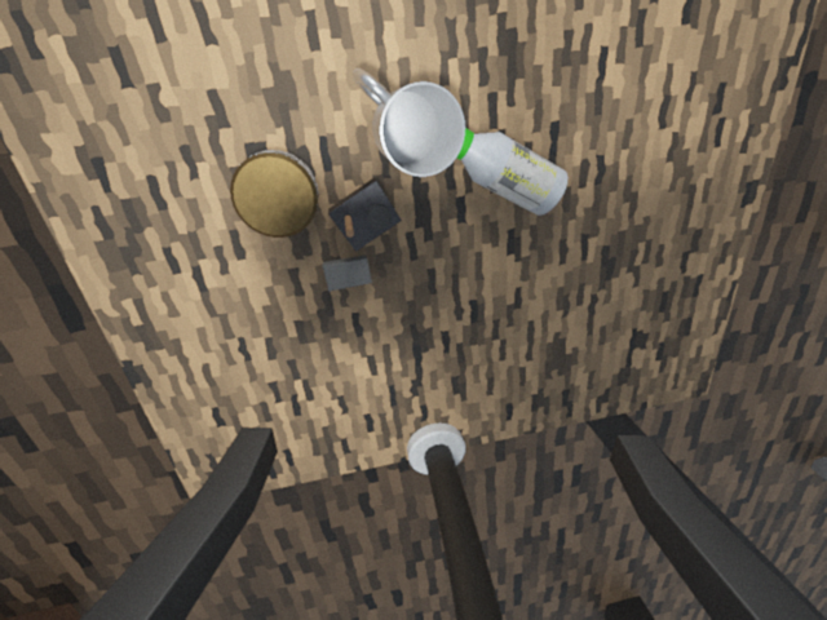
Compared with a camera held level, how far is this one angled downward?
62°.
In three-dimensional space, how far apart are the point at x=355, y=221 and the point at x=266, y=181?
9.7 centimeters.
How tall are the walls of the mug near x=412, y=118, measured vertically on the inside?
9.3 centimeters.
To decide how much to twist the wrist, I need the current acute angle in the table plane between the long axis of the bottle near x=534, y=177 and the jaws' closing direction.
26°.
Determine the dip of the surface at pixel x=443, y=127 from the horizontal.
89°.
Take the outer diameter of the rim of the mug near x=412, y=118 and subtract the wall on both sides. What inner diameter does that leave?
7.1 centimeters.
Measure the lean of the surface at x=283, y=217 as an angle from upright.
90°.
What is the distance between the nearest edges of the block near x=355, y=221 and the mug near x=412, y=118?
2.5 centimeters.
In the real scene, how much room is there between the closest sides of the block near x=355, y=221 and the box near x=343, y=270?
1.4 centimeters.
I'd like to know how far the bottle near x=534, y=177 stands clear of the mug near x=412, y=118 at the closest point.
1.2 centimeters.
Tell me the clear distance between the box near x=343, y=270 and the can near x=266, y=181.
4.9 centimeters.
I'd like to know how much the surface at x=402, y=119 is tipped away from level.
0°.
